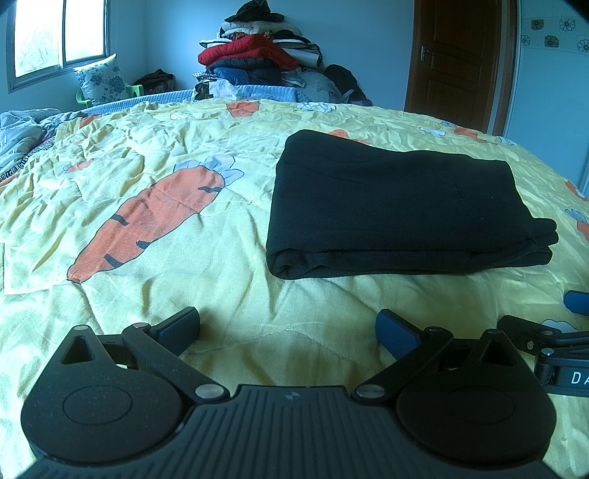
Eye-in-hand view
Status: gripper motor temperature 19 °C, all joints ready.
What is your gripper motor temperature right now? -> My gripper motor temperature is 19 °C.
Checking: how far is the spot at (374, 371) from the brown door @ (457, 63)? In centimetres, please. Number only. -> 272.4
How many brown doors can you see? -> One brown door
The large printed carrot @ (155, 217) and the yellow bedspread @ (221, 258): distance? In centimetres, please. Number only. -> 9.2
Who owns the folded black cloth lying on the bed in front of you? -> I can't tell from the photo who owns the folded black cloth.
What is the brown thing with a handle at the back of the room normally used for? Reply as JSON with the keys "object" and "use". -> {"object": "door", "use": "entering and leaving a room, or closing it off"}
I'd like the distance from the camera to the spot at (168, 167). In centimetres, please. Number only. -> 31.0
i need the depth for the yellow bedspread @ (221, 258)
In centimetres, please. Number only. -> 18.7
